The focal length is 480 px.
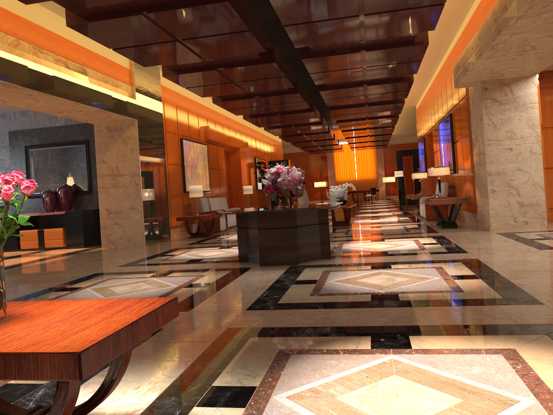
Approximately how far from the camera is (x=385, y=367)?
2534 millimetres

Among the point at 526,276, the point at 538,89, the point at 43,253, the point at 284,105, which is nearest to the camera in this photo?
the point at 526,276

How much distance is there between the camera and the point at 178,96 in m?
12.9

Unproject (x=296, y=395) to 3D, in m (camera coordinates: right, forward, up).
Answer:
(0.09, 2.26, -0.98)

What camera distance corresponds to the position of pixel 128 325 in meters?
1.67

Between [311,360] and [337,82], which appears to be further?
[337,82]

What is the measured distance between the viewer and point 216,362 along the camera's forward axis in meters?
2.78

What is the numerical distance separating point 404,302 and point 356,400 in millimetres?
1863

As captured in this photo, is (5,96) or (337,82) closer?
(5,96)

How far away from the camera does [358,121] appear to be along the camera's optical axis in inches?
669

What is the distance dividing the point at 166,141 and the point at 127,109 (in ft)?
6.66

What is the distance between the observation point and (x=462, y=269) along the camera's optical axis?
5137mm

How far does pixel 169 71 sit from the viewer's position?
8.96 metres

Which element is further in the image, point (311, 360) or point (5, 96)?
point (5, 96)

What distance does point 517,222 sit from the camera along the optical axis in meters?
8.56

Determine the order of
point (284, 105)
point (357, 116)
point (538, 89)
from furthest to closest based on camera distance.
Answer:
point (357, 116) → point (284, 105) → point (538, 89)

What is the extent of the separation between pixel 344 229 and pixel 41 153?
7.70 metres

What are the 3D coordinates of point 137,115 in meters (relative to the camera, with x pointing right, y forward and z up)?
(-3.00, 10.33, 1.57)

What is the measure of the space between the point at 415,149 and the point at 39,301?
816 inches

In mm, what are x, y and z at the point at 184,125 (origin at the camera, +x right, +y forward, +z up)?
(-2513, 13136, 1720)

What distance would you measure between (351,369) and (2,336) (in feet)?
5.49

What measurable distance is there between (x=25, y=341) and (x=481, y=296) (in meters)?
3.46

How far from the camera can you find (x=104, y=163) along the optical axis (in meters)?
10.5
